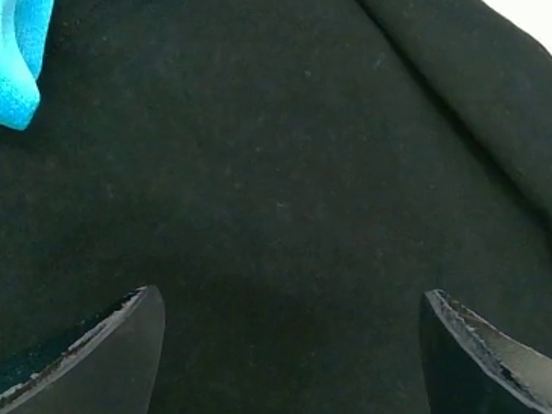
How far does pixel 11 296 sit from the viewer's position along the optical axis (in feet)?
0.585

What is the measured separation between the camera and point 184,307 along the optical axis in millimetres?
193

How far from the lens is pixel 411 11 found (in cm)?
22.4

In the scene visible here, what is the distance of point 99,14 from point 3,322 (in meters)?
0.097

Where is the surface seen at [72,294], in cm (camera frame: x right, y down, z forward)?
(-6.1, 2.7, 18.3)

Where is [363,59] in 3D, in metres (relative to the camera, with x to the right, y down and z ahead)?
(0.032, -0.053, 0.218)

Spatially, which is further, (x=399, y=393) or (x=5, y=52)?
(x=399, y=393)

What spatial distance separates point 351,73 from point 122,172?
88 millimetres

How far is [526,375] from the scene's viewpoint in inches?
3.38

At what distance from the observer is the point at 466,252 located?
22.8 centimetres

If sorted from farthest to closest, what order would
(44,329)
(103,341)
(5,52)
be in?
(44,329) > (5,52) > (103,341)

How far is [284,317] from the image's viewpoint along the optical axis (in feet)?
0.667

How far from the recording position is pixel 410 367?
218 millimetres

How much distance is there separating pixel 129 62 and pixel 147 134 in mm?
23

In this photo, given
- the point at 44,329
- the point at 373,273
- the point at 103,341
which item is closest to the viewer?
the point at 103,341

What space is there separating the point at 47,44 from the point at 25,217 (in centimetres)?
5.2

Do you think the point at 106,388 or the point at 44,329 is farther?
the point at 44,329

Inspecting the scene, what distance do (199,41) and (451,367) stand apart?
0.135 metres

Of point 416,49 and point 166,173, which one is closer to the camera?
point 166,173

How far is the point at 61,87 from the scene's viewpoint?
185 millimetres

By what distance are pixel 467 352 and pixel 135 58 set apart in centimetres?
14.0

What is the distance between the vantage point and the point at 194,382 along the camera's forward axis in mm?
192

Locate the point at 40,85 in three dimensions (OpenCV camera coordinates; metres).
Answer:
(-0.070, -0.036, 0.183)
